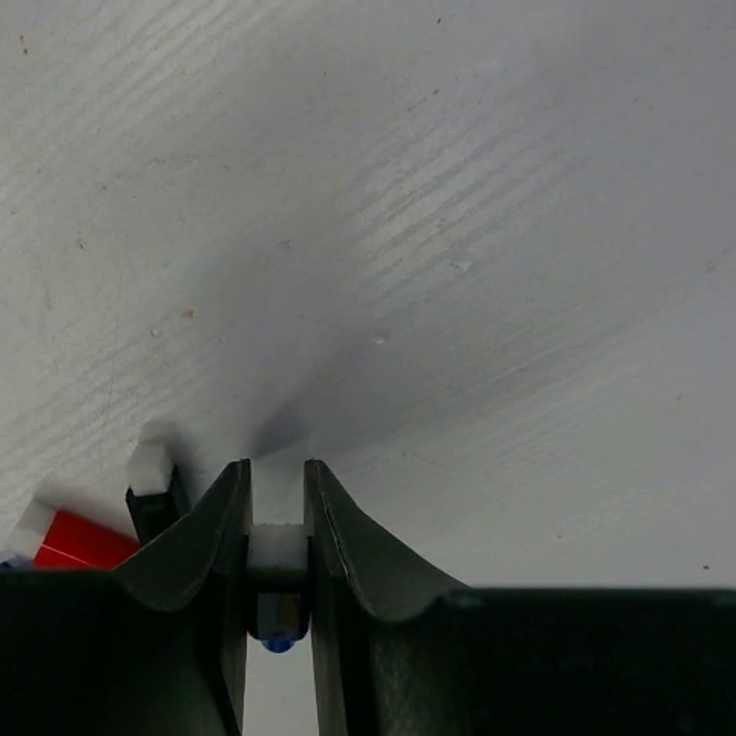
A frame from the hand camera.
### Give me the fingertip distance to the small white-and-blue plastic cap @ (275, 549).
Approx. 1.4 in

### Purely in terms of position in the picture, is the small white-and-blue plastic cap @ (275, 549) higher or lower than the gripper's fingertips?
Lower

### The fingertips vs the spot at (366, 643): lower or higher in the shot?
Higher

